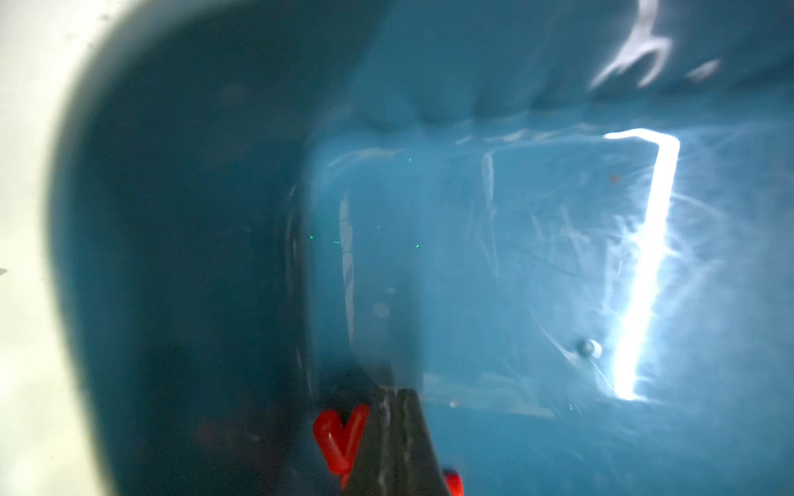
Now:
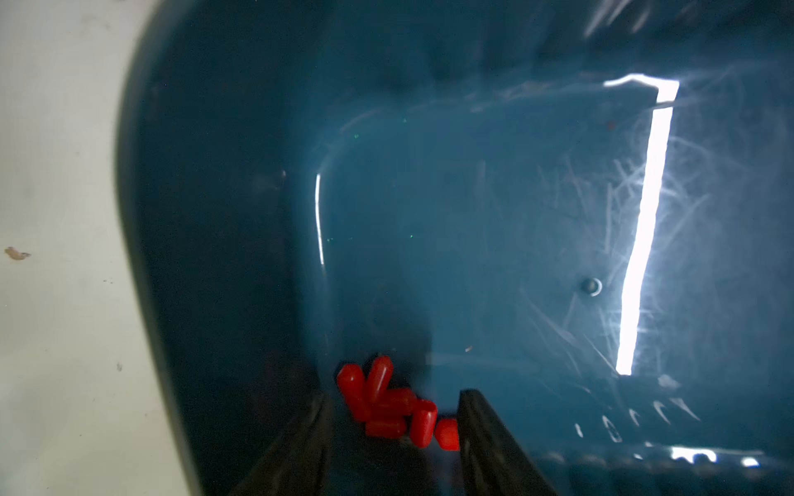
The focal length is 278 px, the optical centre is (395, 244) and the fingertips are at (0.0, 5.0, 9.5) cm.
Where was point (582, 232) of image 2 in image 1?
[579, 290]
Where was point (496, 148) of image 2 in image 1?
[489, 194]
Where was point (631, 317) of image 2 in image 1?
[628, 384]
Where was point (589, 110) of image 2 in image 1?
[590, 162]
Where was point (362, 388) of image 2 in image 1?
[339, 440]
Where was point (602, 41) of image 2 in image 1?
[606, 93]
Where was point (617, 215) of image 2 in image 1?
[617, 274]
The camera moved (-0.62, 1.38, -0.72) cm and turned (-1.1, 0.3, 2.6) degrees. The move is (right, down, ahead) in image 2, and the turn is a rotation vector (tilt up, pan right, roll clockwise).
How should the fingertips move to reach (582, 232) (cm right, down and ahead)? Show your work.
In image 1: (579, 290)
Lens distortion: small
Without the rotation = (579, 290) rotated by (1.1, -0.3, -2.6) degrees = (578, 276)
Shift in y = 276 - 232 = 44 px
Pixels from centre = 276 - 244 = 32 px
Depth = (focal length × move down - pixels from centre × move ahead) / shift = (278 × 1.38 - 32 × (-0.72)) / 44 = (383.64 - (-23.04)) / 44 = 406.68 / 44 = 9.2 cm
Right of the camera = (x - centre x) × depth / focal length = (582 - 395) × 9.2 / 278 = 6.2 cm
Down from the camera = (y - centre y) × depth / focal length = (232 - 244) × 9.2 / 278 = -0.4 cm
From the fingertips = (right, down, depth) - fingertips = (6.2, -0.4, 9.2) - (0.0, 5.0, 9.5) = (6.2, -5.4, -0.3) cm
Between the fingers? no
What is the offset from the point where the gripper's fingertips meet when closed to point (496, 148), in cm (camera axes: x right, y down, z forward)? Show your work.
In image 1: (489, 194)
Lens distortion: small
Without the rotation = (489, 194) rotated by (1.1, -0.3, -2.6) degrees = (485, 184)
Shift in y = 184 - 148 = 36 px
Pixels from centre = 184 - 244 = -60 px
Depth = (focal length × move down - pixels from centre × move ahead) / shift = (278 × 1.38 - (-60) × (-0.72)) / 36 = (383.64 - 43.2) / 36 = 340.44 / 36 = 9.5 cm
Right of the camera ≈ 3.4 cm
Down from the camera ≈ -3.1 cm
From the fingertips = (right, down, depth) - fingertips = (3.4, -3.1, 9.5) - (0.0, 5.0, 9.5) = (3.4, -8.1, 0.0) cm
Between the fingers? no
